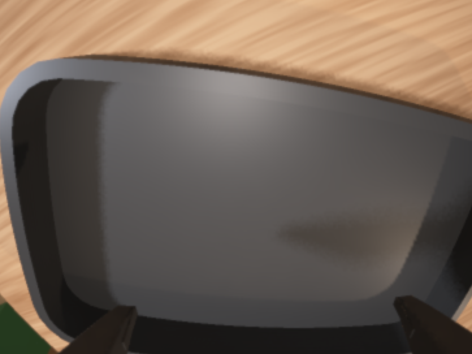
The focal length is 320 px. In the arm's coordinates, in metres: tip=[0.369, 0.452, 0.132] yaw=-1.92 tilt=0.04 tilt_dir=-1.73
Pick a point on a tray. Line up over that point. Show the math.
Tray: pixel (246, 210)
Going straight down, the gripper lands at: (254, 221)
Error right in the picture ≈ -0.004 m
Error up in the picture ≈ 0.006 m
Picture right, in the arm's axes = (cos(yaw), sin(yaw)) = (cos(-1.92), sin(-1.92)) = (-0.342, -0.940)
Picture up, in the arm's axes = (-sin(yaw), cos(yaw)) = (0.940, -0.342)
Move = error right × picture right + error up × picture up = -0.004 × (-0.342, -0.940) + 0.006 × (0.940, -0.342) = (0.007, 0.002) m
New position = tip + move = (0.369, 0.452) + (0.007, 0.002) = (0.376, 0.454) m
Length of the move = √(0.007² + 0.002²) = 0.007 m
Lined up to begin with (within 0.02 m)? 0.007 < 0.02, so yes
